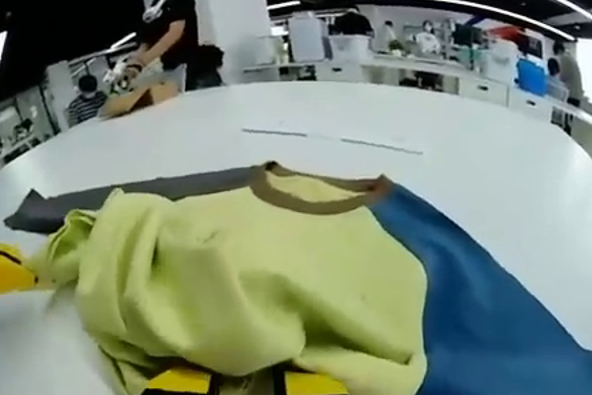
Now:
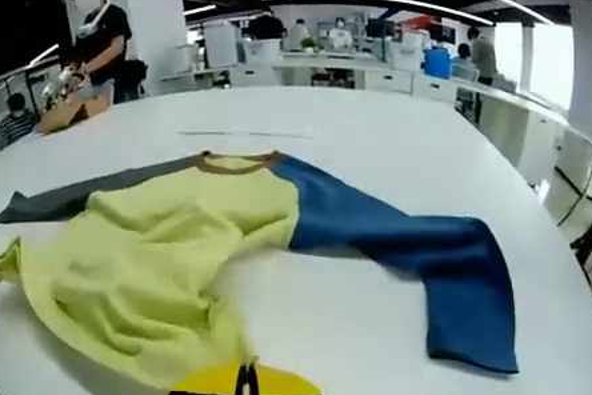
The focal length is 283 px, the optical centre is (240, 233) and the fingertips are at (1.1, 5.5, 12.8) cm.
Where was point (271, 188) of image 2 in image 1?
[376, 255]
